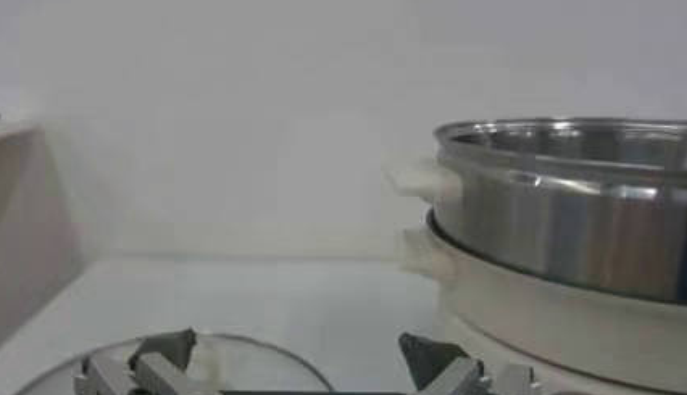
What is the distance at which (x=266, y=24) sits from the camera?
684 millimetres

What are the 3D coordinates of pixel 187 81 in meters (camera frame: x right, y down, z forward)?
(-0.208, -0.155, 0.692)

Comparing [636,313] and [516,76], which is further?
[516,76]

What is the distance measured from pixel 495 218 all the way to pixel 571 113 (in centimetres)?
44.9

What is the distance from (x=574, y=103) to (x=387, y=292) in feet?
1.15

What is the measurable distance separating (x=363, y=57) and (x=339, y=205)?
0.20 metres

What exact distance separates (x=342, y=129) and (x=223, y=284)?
260 millimetres

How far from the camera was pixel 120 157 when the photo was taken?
0.71m

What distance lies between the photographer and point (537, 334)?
1.116ft

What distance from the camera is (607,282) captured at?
31.3 centimetres

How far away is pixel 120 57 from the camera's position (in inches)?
26.70

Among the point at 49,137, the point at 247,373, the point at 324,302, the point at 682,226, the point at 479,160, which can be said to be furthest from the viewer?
the point at 49,137

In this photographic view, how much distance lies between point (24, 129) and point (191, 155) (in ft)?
0.72

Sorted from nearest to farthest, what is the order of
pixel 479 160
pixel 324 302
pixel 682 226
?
pixel 682 226 → pixel 479 160 → pixel 324 302

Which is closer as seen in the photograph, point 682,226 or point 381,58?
point 682,226

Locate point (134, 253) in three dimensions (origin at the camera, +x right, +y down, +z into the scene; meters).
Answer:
(-0.304, 0.082, 0.741)

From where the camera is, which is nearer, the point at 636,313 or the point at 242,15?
the point at 636,313

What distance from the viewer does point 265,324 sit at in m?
0.58

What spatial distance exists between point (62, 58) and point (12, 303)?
1.237 ft

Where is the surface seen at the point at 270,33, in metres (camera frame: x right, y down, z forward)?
(-0.096, -0.213, 0.687)

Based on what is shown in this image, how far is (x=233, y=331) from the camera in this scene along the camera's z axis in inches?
22.28

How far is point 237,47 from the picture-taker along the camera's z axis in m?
0.69

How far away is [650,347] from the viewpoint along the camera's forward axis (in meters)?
0.30
